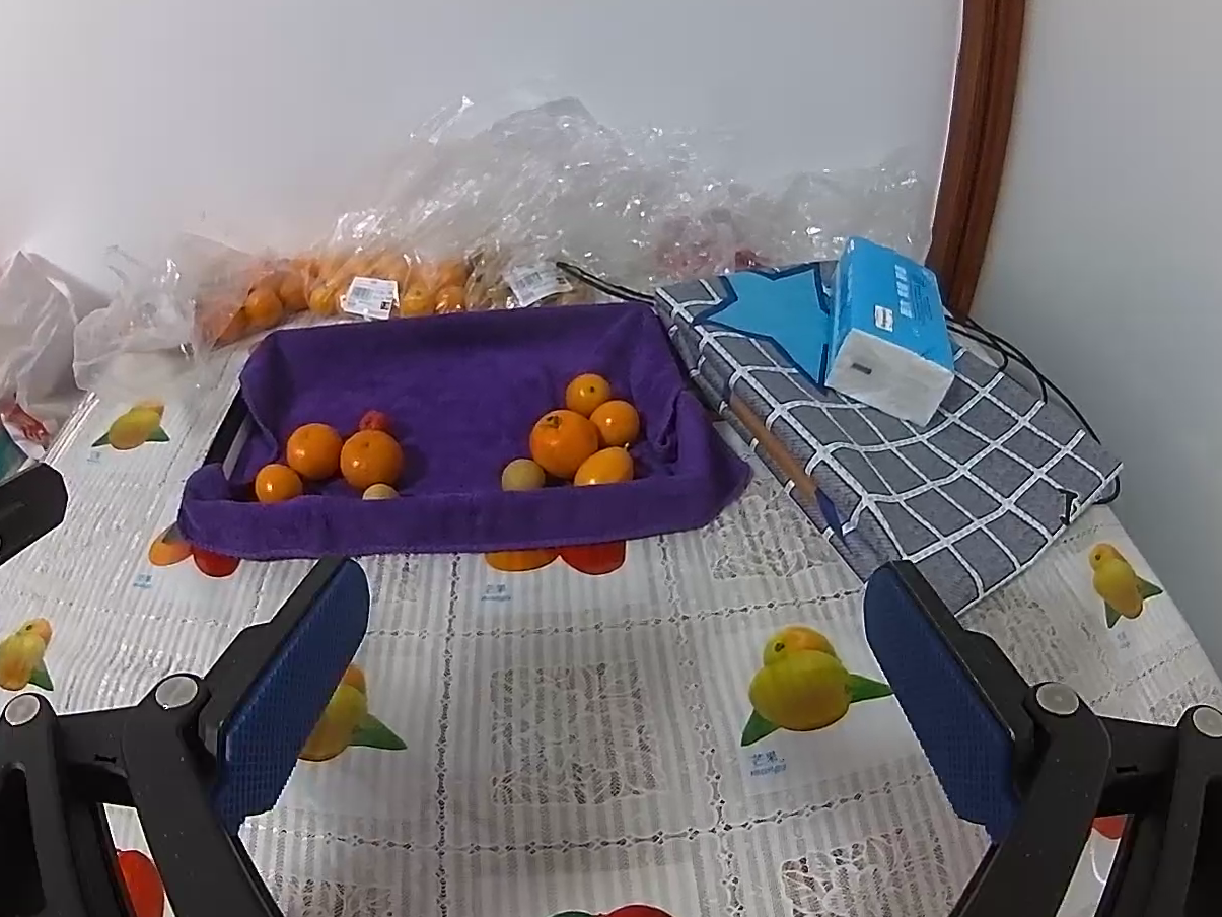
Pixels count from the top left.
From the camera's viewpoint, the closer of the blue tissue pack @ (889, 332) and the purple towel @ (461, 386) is the blue tissue pack.
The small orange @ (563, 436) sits 378 mm from the camera.
